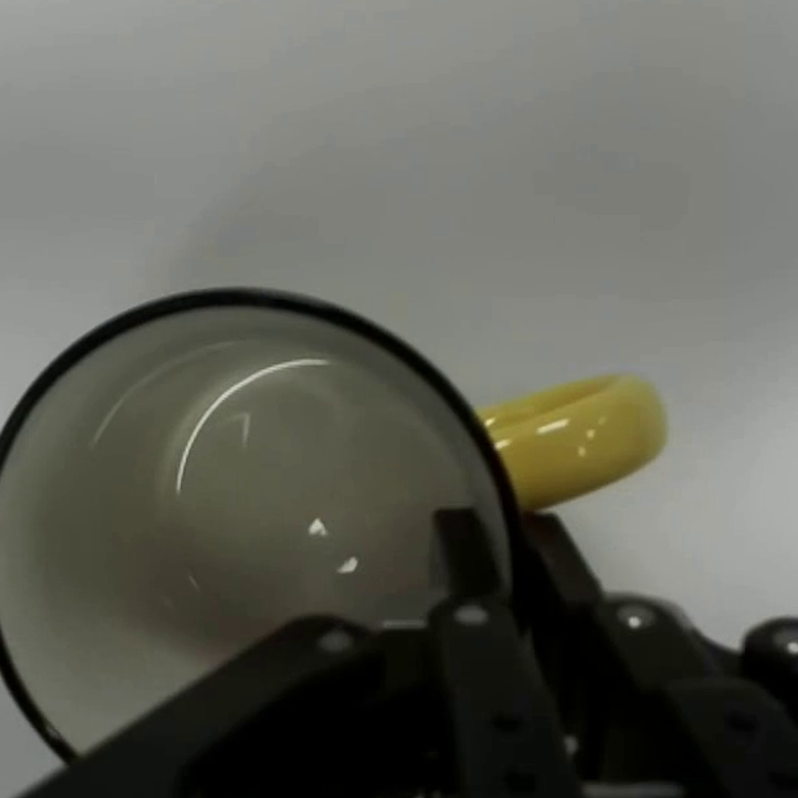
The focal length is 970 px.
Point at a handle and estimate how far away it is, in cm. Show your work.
Location: (584, 437)
Opposite edges: (504, 462), (662, 407)
Span in the image = √((662 − 504)² + (462 − 407)²) = 167 px
True span ≈ 3.3 cm
Depth = focal length × true span ÷ span in the image = 970 × 3.3 ÷ 167 = 19.2 cm
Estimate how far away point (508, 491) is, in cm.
16.7
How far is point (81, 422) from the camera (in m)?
0.187
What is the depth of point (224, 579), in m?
0.212
